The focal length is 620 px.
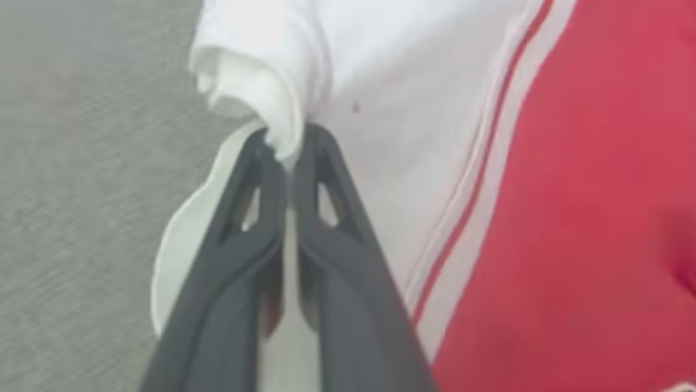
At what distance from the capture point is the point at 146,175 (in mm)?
250

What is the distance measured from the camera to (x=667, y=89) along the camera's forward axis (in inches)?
6.72

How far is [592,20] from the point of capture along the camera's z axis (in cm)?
16.2

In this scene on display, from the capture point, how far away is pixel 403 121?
0.442 feet

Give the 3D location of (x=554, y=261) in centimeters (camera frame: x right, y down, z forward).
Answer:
(5.0, 1.6, 15.6)

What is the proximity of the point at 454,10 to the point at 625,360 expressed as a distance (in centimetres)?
9.6

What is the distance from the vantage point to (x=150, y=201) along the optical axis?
244mm

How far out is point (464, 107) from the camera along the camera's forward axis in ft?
0.477

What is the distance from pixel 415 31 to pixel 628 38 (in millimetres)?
72

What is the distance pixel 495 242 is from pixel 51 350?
15.5 cm

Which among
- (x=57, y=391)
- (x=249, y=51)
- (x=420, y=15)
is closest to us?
(x=249, y=51)

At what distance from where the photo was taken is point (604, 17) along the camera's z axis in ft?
0.536

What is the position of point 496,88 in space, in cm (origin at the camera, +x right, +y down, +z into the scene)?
(3.6, -2.6, 15.0)

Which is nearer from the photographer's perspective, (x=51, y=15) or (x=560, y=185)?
(x=560, y=185)

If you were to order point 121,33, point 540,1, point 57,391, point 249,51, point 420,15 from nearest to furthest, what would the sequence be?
point 249,51, point 420,15, point 540,1, point 57,391, point 121,33

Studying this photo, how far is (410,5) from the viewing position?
132 millimetres

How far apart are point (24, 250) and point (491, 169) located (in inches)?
7.01

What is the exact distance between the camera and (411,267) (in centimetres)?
14.3

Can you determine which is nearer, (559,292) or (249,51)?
(249,51)

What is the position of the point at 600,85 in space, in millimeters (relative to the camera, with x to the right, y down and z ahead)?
(66, -29, 163)

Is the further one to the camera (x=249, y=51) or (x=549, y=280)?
(x=549, y=280)

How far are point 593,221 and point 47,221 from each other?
195 millimetres

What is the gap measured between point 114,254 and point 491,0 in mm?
165
